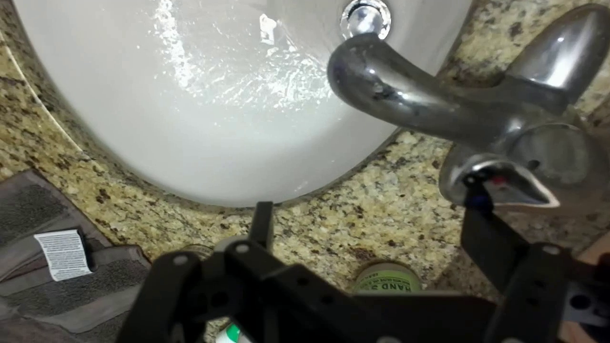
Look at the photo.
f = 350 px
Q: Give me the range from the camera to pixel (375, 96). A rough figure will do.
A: 19 cm
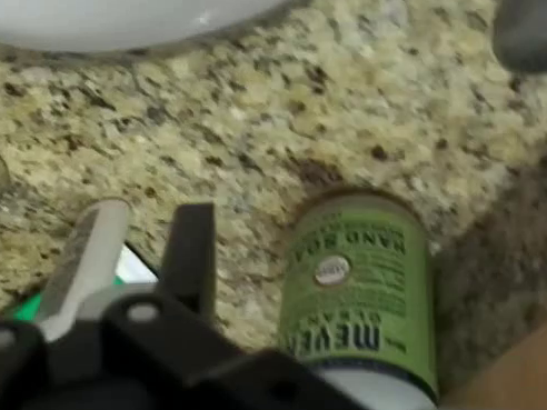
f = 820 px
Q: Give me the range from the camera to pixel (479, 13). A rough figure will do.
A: 31 cm
